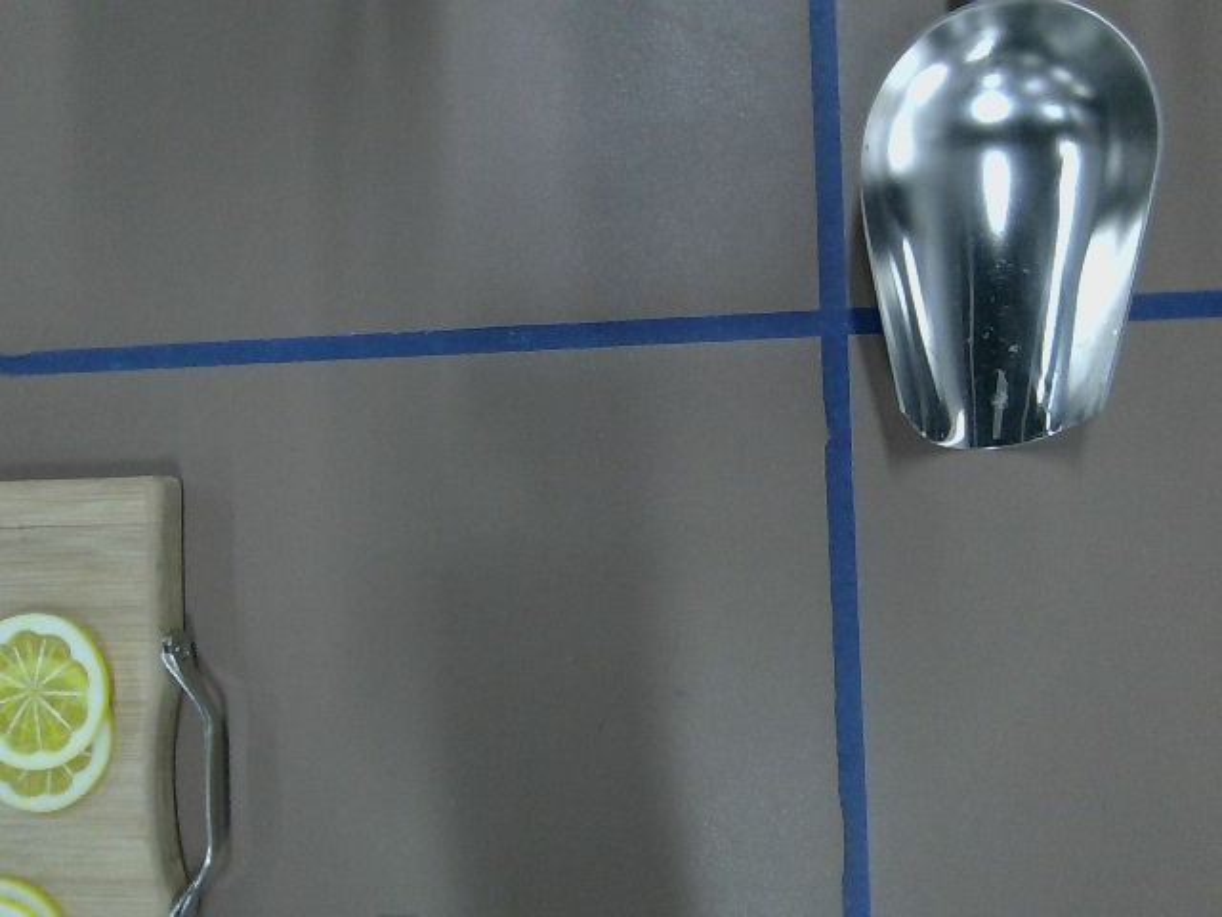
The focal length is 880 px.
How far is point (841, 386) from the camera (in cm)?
33.6
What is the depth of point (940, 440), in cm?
32.2
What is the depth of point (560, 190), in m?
0.349
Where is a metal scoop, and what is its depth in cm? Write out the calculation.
Pixel: (1012, 148)
Opposite edges: (865, 224), (1144, 224)
Size in pixels = 1144 - 865 = 279 px
True size ≈ 9.4 cm
Distance = focal length × true size / size in pixels = 880 × 9.4 / 279 = 29.6 cm
